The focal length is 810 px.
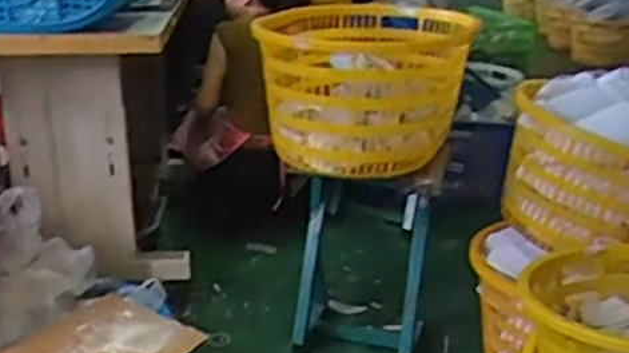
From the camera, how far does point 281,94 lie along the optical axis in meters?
1.660

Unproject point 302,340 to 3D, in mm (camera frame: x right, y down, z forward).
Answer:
(-29, 397, 1975)

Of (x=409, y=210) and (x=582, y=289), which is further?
(x=409, y=210)

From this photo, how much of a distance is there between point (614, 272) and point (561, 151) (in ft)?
0.861

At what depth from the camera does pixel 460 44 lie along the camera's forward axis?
1826mm

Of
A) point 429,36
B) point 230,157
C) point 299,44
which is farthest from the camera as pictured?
point 230,157

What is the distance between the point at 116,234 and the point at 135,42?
0.560 meters

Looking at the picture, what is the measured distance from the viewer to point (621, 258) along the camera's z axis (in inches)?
64.24

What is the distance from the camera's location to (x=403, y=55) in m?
1.970

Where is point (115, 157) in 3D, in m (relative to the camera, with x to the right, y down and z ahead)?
(-0.484, -0.047, 1.972)

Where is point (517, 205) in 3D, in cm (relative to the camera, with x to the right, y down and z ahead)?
(43.3, 6.1, 174.9)

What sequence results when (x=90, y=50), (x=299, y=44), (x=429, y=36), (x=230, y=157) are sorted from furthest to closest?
(x=230, y=157) > (x=429, y=36) > (x=90, y=50) > (x=299, y=44)

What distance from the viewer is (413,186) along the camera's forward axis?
1773 mm

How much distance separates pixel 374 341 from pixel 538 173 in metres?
0.614

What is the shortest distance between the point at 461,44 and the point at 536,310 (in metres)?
0.701

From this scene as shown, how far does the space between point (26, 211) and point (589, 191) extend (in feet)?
4.059

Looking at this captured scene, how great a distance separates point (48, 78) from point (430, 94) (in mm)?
876

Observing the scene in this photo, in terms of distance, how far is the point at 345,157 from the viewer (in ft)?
5.354

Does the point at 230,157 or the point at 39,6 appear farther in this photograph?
the point at 230,157

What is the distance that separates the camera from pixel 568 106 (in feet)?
5.614

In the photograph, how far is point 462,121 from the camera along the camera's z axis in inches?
108.21

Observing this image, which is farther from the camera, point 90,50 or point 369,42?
point 369,42

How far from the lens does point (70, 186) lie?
6.606 feet
